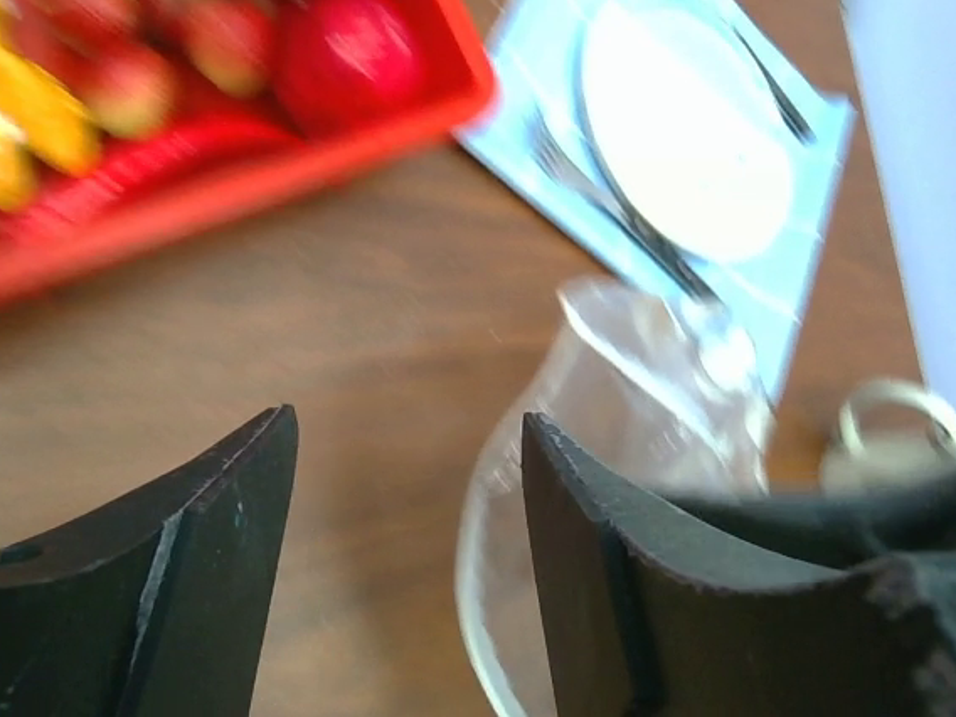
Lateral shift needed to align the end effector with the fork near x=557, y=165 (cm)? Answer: right 8.4 cm
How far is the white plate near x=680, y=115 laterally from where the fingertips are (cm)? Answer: right 18.7 cm
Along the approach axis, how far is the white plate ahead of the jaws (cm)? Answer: ~35.5 cm
